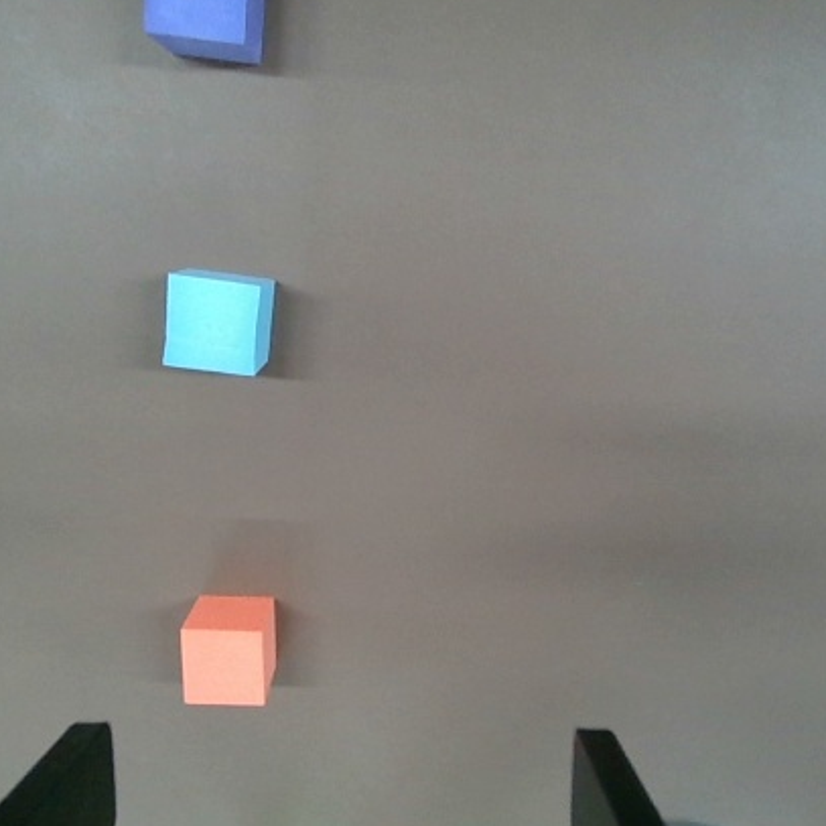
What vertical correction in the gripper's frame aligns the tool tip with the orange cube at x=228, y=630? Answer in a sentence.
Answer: It's 11.4cm down in the gripper's frame.
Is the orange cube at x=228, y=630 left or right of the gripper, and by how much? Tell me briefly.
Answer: Maybe 11.5cm left.
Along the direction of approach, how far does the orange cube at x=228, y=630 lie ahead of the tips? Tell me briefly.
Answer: 40.8cm.
